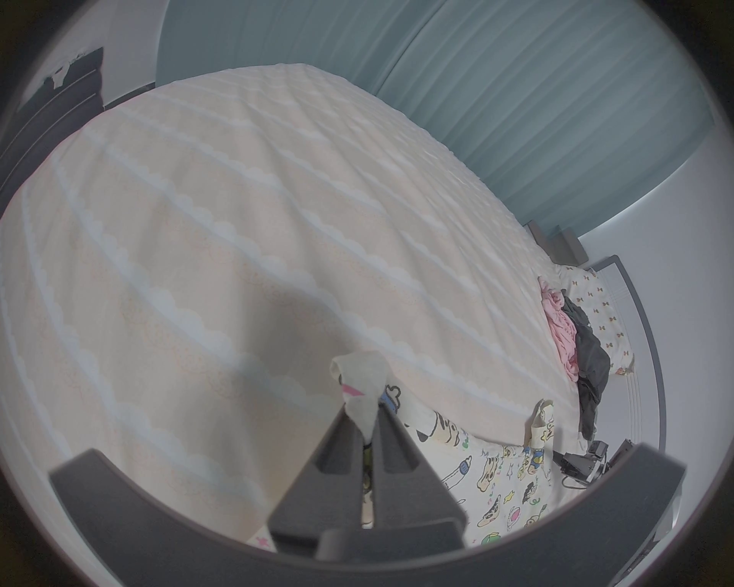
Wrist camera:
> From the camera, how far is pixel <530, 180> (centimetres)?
86.8 cm
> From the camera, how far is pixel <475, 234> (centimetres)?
40.1 cm
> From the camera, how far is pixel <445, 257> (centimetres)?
28.8 cm
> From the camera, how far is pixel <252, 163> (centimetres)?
18.3 cm
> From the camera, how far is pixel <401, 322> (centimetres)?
19.6 cm
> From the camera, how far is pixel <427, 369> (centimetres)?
18.9 cm
